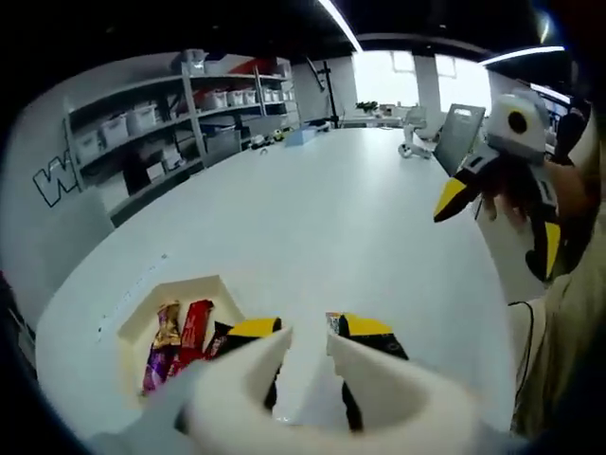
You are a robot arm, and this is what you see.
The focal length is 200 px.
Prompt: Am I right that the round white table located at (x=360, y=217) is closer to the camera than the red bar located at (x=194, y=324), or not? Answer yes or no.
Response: No

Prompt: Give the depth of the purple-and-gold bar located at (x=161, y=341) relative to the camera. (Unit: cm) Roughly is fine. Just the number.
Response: 15

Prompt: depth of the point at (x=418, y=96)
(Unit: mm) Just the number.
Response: 3640

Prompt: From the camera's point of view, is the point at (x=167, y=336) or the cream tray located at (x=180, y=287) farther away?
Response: cream tray located at (x=180, y=287)

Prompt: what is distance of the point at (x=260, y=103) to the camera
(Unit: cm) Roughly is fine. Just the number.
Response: 282

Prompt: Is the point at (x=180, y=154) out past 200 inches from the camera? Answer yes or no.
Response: No

